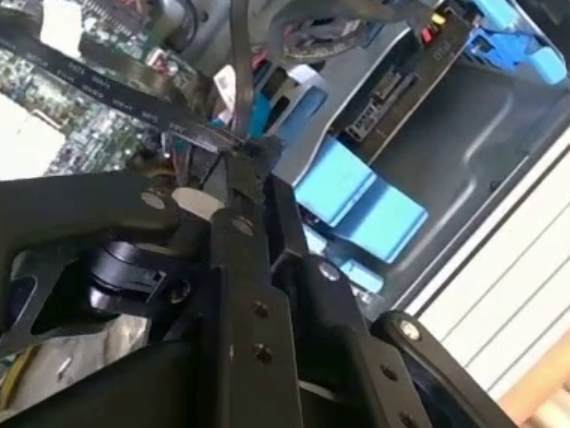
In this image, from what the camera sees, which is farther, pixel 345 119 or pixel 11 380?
pixel 11 380

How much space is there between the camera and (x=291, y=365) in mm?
85

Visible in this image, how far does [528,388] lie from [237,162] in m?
0.56

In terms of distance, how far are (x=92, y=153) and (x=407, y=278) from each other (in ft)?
0.60

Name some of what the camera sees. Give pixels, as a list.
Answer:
- thin black wire (101, 89)

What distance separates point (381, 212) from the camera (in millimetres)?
232

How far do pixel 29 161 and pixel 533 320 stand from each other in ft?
1.35

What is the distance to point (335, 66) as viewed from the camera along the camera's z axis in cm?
24.6

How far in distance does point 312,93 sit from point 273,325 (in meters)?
0.17

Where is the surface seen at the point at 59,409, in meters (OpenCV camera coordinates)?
(-0.026, 0.023, 0.067)

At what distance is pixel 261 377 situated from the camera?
0.08 m

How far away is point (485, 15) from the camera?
216mm

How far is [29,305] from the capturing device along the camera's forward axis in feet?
0.29

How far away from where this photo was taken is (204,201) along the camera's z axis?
0.13m

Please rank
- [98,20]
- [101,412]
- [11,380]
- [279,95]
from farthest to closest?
1. [11,380]
2. [98,20]
3. [279,95]
4. [101,412]

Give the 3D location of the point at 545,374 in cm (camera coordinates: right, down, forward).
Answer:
(26.1, 16.3, 62.1)

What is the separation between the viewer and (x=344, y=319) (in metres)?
0.11

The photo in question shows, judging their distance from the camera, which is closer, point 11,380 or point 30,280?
point 30,280
